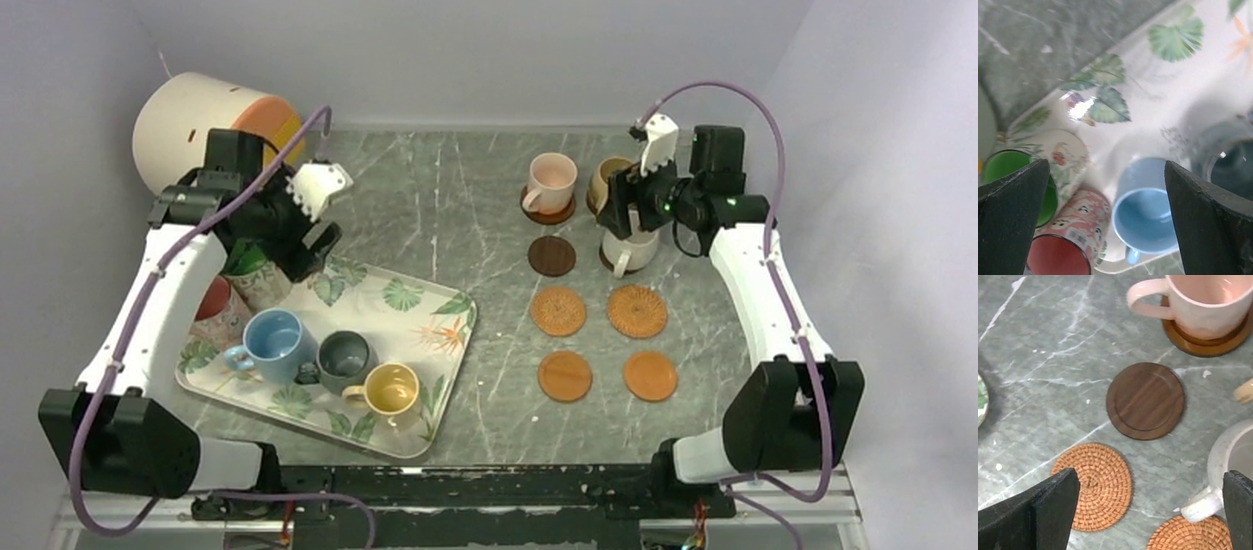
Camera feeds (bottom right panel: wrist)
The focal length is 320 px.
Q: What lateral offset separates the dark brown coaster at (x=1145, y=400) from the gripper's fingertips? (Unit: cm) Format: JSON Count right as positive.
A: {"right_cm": -1.7}
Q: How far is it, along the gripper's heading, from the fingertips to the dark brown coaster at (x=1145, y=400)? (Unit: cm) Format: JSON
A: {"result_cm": 17.8}
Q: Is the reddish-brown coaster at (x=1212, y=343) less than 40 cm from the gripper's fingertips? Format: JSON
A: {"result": true}
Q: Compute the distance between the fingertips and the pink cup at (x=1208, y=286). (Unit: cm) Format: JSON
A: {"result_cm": 27.6}
